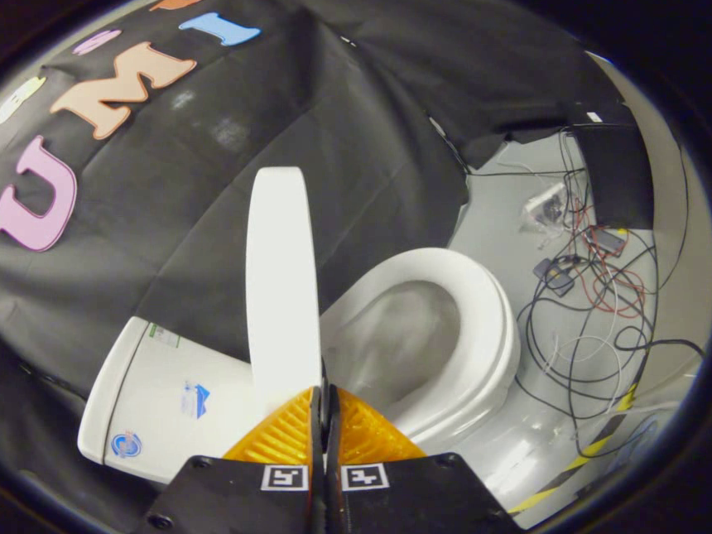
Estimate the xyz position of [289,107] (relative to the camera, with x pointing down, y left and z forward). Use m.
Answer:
(-0.536, 0.174, 0.637)

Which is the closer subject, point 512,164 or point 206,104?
point 206,104

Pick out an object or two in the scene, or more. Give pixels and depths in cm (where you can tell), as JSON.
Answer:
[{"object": "pale floor", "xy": [497, 217], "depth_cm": 86.4}, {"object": "dark box", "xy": [616, 172]}, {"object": "yellow-and-black striped tape", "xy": [599, 441]}, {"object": "seat", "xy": [478, 325], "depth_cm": 27.3}, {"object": "tank", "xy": [156, 400], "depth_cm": 26.8}, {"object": "black cloth wall", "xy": [322, 118], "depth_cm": 70.2}]

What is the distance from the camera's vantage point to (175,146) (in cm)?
49.1

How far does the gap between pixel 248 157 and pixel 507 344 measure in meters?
0.70

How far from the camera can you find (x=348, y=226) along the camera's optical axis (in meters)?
0.78

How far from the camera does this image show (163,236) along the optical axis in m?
0.52

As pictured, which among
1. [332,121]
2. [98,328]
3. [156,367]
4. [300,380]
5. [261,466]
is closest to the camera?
[261,466]

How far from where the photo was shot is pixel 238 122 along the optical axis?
567 mm

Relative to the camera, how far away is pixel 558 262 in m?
0.59

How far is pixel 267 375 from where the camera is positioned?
122 mm

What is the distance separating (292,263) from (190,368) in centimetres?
40.2

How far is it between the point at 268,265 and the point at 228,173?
59.3 centimetres

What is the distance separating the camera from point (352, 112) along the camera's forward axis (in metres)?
0.75

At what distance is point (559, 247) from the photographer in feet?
2.02

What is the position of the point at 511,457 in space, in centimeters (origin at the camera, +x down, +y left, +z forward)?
(44.3, -35.1, 35.6)

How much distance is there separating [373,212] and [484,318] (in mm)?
610
